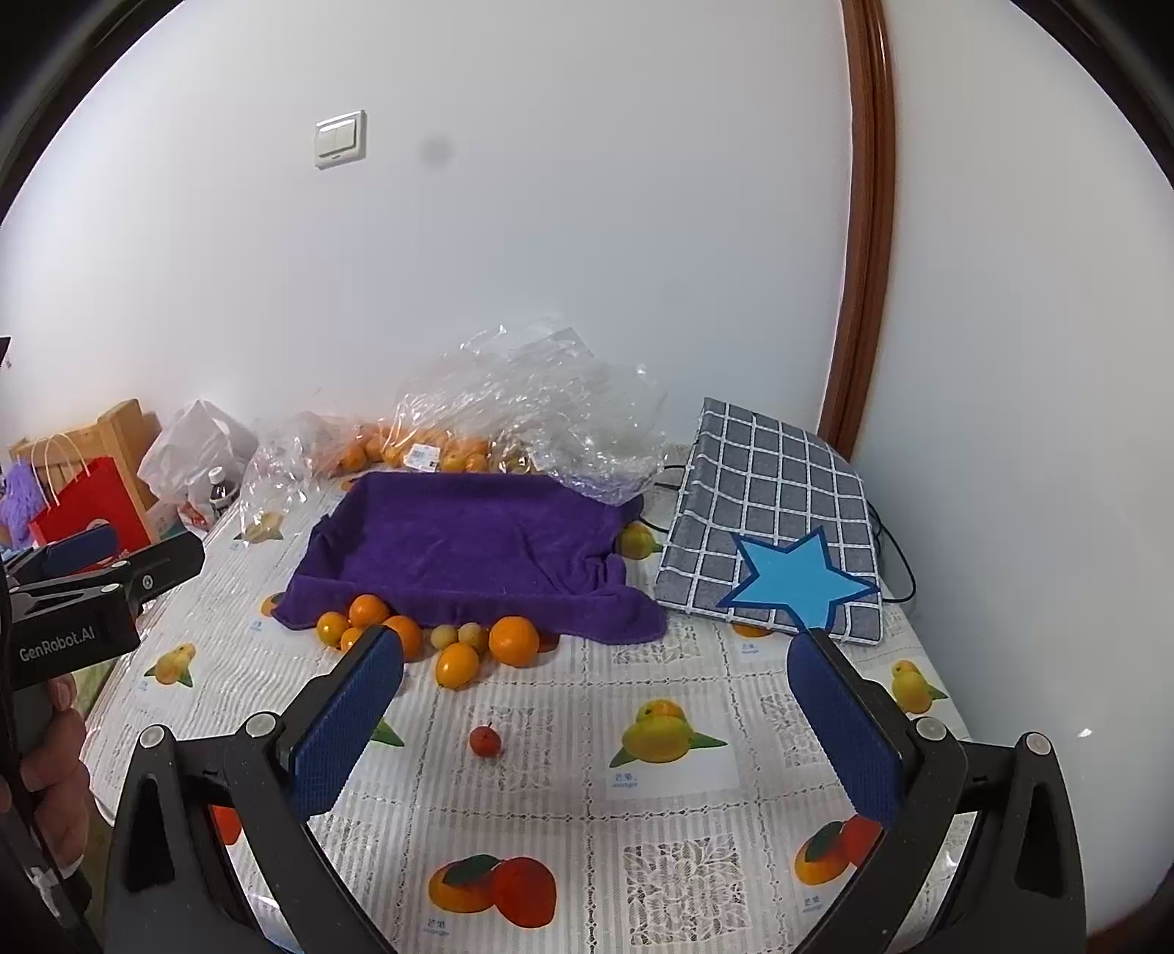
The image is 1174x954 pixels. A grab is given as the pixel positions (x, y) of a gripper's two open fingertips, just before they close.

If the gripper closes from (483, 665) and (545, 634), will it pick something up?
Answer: Yes

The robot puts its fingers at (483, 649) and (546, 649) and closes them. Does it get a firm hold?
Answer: Yes

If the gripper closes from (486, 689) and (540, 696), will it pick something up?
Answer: No

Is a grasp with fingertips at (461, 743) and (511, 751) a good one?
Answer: Yes

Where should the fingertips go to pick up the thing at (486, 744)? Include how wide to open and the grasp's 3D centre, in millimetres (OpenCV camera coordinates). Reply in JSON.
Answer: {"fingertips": [[459, 754], [514, 735]], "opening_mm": 44, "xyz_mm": [-81, 183, 293]}

